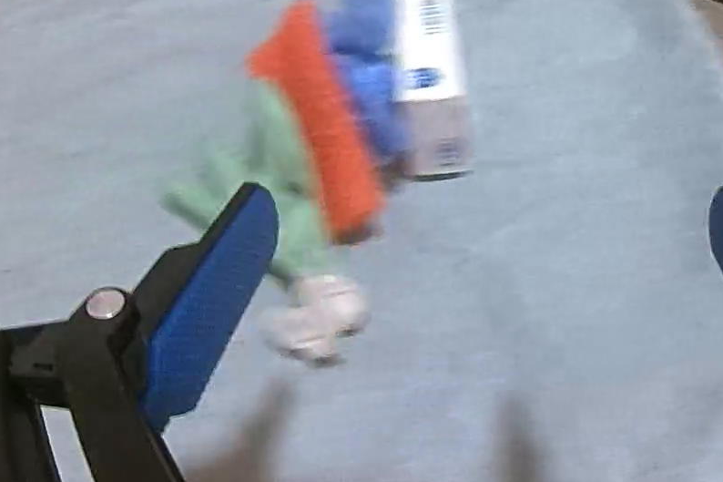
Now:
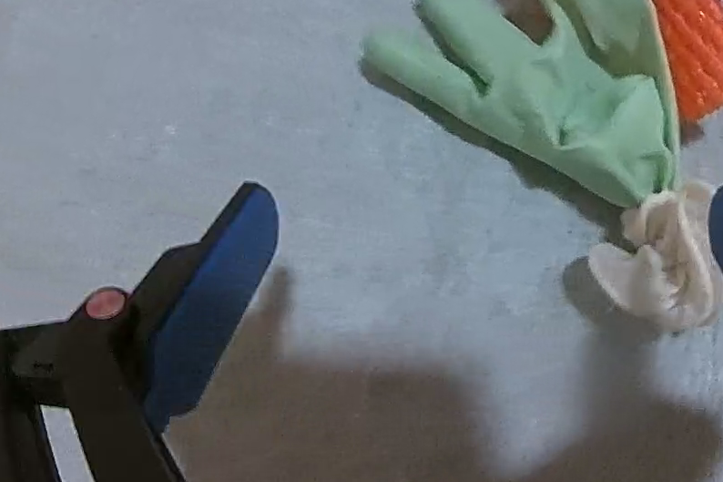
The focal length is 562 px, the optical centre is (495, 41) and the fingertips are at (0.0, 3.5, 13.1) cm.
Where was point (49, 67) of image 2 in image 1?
out of view
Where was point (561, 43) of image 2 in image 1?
[269, 181]
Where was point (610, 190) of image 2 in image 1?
[291, 275]
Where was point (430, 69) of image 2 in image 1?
[197, 200]
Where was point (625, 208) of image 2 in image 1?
[294, 285]
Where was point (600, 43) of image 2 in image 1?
[287, 180]
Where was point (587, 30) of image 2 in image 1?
[283, 172]
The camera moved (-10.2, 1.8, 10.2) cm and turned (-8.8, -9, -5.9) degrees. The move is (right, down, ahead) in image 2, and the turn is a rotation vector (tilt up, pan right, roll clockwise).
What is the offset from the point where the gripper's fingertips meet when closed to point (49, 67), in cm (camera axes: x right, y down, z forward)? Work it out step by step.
In image 1: out of view, so can't triangulate
Depth by eye: about 22.0 cm
Right of the camera: about -22.8 cm
Down from the camera: about 1.4 cm
From the fingertips = (right, down, depth) - fingertips = (-22.8, 1.4, 22.0) - (0.0, 3.5, 13.1) = (-22.8, -2.1, 8.9) cm
Between the fingers? no
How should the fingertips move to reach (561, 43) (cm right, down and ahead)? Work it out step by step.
In image 1: (269, 181)
Lens distortion: too large to triangulate
Depth by eye: about 18.7 cm
Right of the camera = (x - centre x) * depth / focal length = (561 - 495) * 18.7 / 562 = 2.2 cm
Down from the camera = (y - centre y) * depth / focal length = (43 - 41) * 18.7 / 562 = 0.1 cm
From the fingertips = (right, down, depth) - fingertips = (2.2, 0.1, 18.7) - (0.0, 3.5, 13.1) = (2.2, -3.4, 5.6) cm
Between the fingers? no
